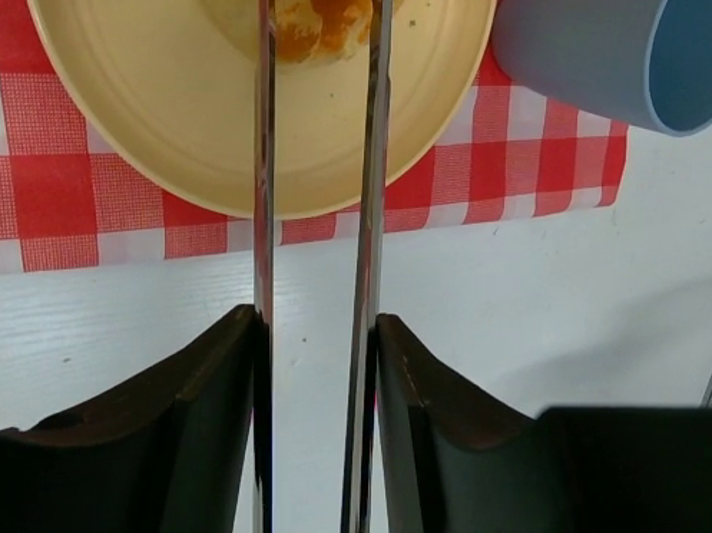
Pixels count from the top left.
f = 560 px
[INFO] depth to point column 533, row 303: 41.3 cm
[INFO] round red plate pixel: no round red plate visible
